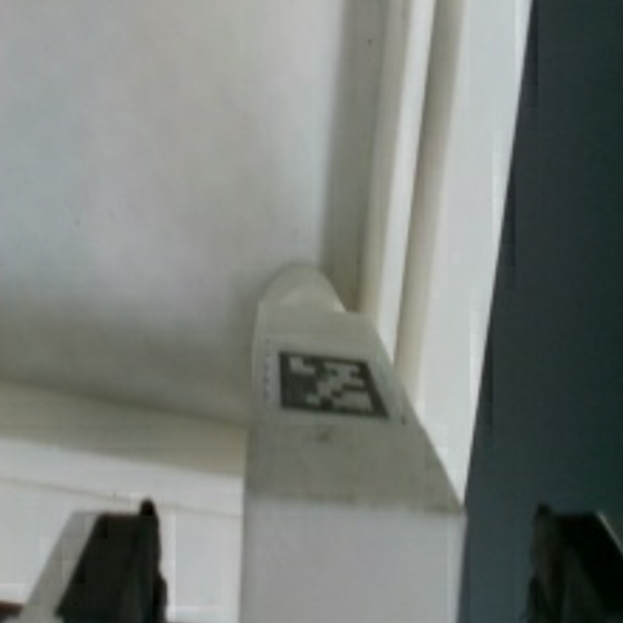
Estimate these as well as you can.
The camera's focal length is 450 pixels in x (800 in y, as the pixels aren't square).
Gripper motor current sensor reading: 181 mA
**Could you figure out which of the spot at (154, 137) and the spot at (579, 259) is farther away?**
The spot at (579, 259).

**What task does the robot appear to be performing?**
Placing or fitting a white part

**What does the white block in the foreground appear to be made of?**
It appears to be made of plastic.

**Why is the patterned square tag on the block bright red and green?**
The tag is not red and green; it has a dark and light pattern.

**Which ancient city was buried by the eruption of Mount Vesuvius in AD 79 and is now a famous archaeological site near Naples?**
The city was Pompeii.

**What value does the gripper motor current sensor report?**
181 mA

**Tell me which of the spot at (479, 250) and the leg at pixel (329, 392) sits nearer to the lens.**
The leg at pixel (329, 392).

